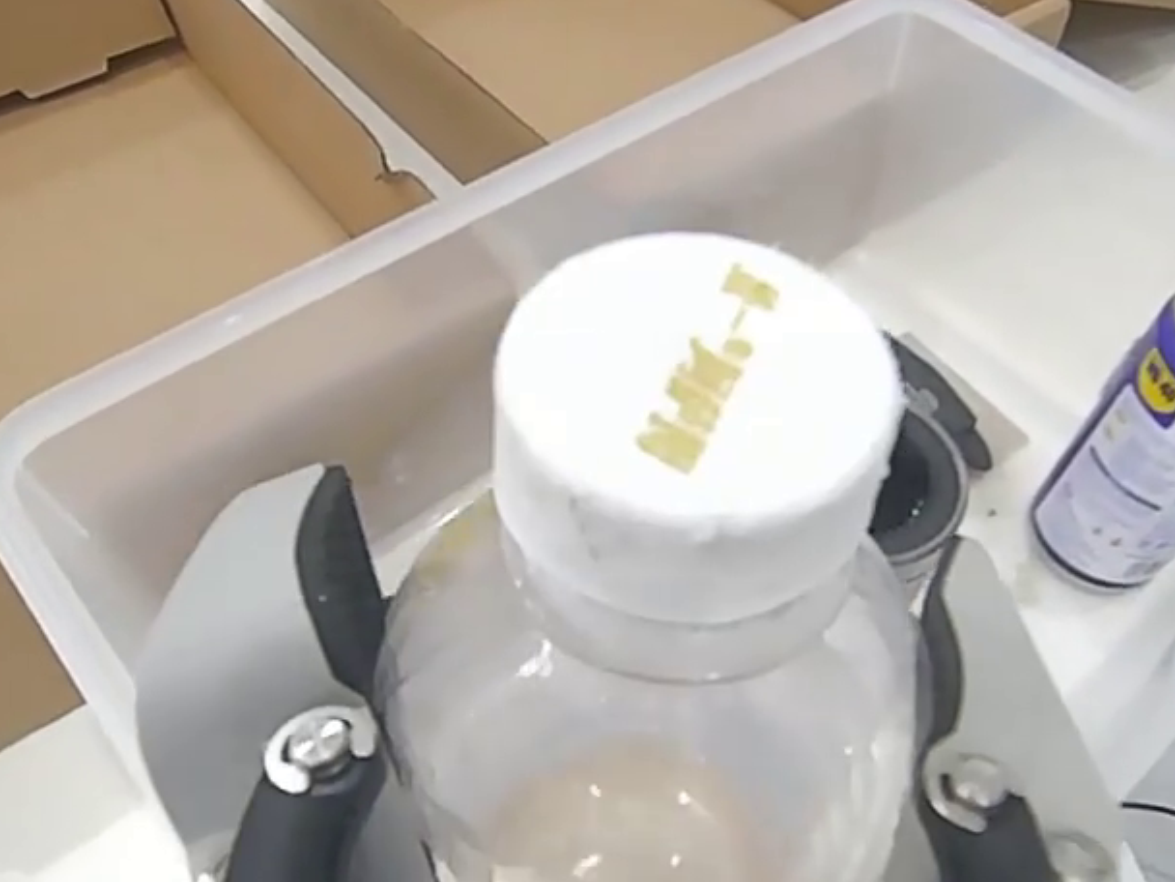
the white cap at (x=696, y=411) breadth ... 0.034 m
